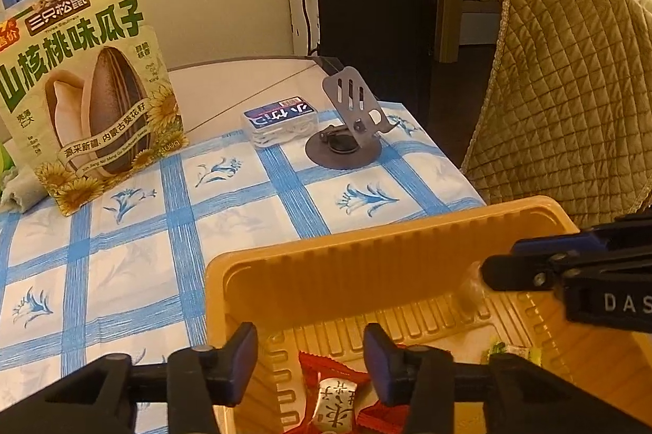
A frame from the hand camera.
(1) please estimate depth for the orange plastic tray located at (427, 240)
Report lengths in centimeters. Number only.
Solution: 27.0
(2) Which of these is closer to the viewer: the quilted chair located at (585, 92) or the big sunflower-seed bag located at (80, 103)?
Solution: big sunflower-seed bag
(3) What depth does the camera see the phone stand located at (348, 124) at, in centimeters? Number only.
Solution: 39.1
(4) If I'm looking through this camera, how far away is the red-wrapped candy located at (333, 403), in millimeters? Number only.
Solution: 220
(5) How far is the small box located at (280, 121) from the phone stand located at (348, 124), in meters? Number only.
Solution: 0.096
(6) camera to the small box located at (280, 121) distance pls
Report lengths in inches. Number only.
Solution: 17.6
